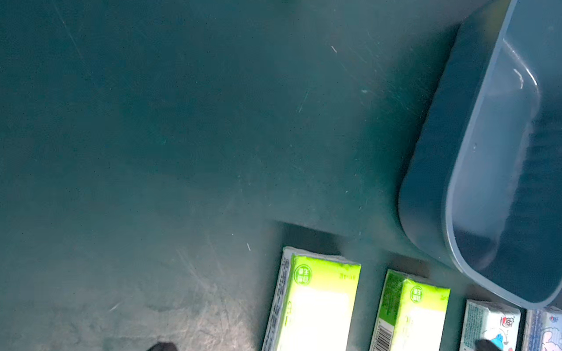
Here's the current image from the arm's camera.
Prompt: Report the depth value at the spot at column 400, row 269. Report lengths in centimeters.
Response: Estimated at 23.7 centimeters.

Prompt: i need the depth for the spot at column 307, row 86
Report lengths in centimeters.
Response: It's about 20.7 centimeters away.

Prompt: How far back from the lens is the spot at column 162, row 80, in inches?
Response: The camera is 7.1 inches from the spot at column 162, row 80.

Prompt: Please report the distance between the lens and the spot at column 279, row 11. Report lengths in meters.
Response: Maybe 0.199 meters.

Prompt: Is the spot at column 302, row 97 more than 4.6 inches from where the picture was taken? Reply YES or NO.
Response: YES

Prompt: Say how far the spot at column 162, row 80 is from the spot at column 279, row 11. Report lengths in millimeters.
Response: Roughly 86 millimeters.

